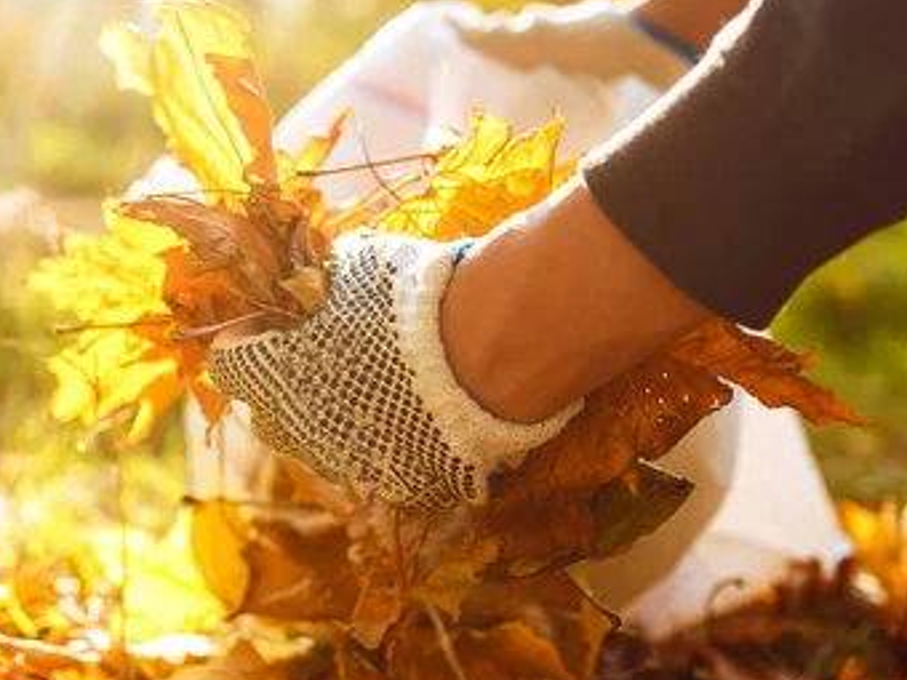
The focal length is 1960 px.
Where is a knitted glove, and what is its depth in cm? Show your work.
Pixel: (377, 382)
Edge pixels: (225, 334), (492, 470)
Size in pixels = sqrt((492 - 225)^2 + (470 - 334)^2) = 300 px
Actual size ≈ 11.5 cm
Depth = focal length * actual size / size in pixels = 1960 * 11.5 / 300 = 75.1 cm
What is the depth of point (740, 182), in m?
0.704
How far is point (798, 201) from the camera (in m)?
0.698
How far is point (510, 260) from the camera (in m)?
0.732
